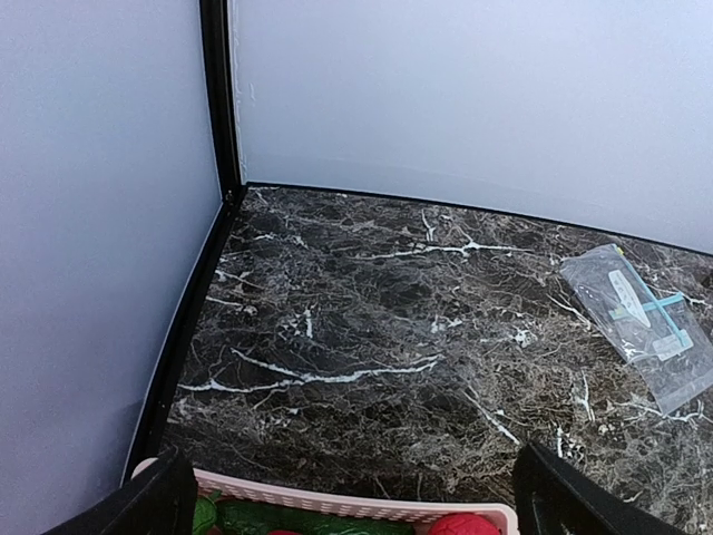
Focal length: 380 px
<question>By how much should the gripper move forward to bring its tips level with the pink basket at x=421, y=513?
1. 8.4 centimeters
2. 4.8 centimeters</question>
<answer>1</answer>
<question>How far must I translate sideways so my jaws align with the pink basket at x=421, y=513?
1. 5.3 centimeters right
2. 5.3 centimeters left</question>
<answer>1</answer>
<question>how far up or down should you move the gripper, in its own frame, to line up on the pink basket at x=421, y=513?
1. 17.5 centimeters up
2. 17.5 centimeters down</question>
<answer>2</answer>
